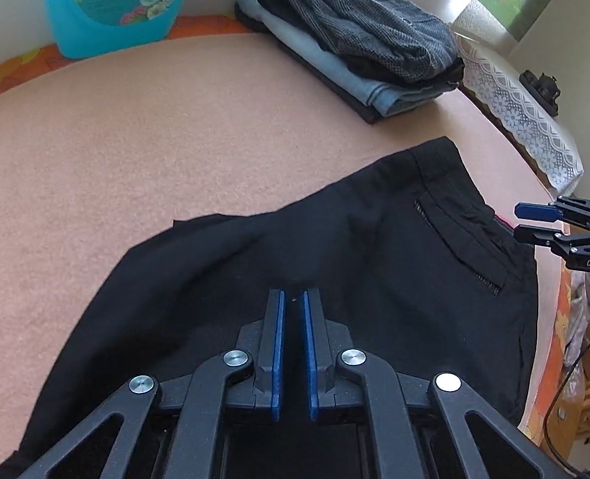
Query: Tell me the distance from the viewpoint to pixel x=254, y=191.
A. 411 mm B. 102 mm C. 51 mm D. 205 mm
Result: D.
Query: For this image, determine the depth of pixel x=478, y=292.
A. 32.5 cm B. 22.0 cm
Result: B.
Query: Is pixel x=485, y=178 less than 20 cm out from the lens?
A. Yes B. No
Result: B.
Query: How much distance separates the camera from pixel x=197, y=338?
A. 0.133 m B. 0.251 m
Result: A.
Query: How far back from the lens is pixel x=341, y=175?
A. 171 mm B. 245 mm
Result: B.
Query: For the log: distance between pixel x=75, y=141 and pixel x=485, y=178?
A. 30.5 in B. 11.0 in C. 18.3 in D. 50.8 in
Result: C.
